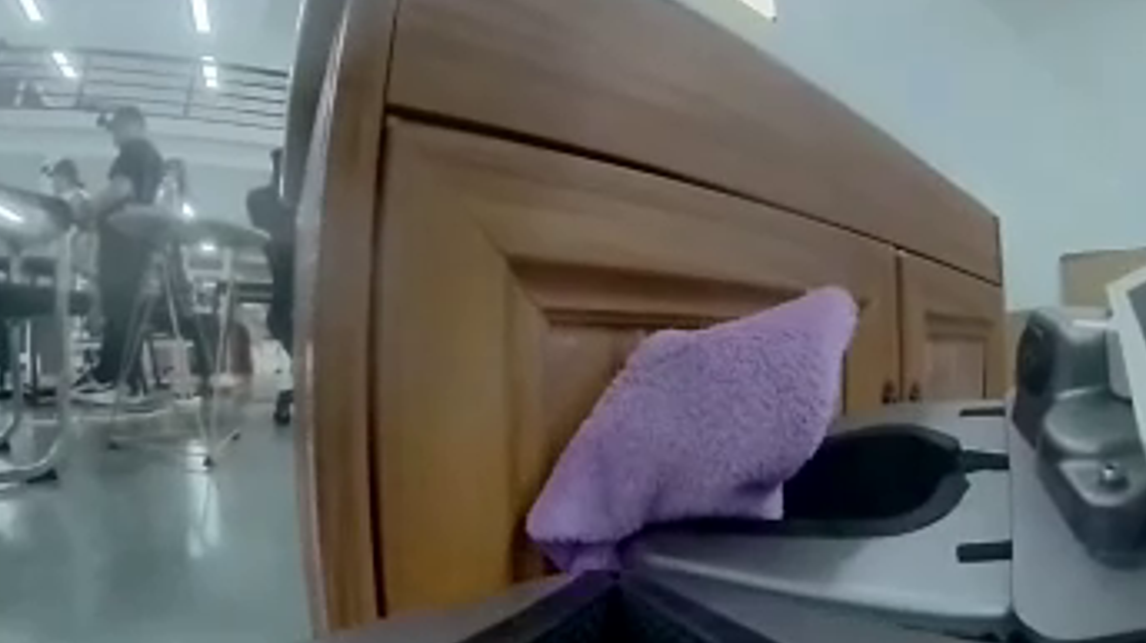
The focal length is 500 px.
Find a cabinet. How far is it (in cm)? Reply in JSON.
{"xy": [491, 281], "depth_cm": 13.0}
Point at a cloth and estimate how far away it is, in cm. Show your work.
Location: (704, 424)
Edges: (551, 474), (842, 388)
Size in the image = √((842 − 551)² + (474 − 388)²) = 303 px
Actual size ≈ 7.7 cm
Distance from the camera = focal length × actual size / size in the image = 500 × 7.7 / 303 = 12.7 cm
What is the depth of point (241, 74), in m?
4.541
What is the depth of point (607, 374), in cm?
15.8
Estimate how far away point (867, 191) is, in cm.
25.0
